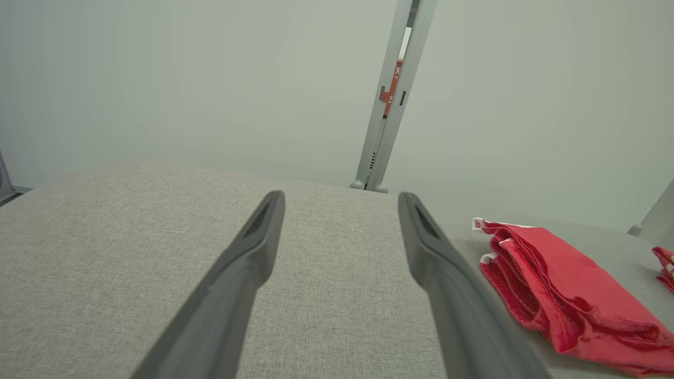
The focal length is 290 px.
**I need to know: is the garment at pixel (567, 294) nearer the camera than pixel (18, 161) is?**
Yes

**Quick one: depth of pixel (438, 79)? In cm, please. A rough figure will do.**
That's 68 centimetres.

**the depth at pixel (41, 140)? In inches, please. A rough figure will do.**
The camera is 27 inches from pixel (41, 140).

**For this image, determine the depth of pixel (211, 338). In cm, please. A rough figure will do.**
The depth is 6 centimetres.

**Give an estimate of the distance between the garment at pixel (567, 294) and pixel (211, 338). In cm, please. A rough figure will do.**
30 centimetres or so.

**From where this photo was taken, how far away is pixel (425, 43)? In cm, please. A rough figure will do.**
I'd say 64 centimetres.

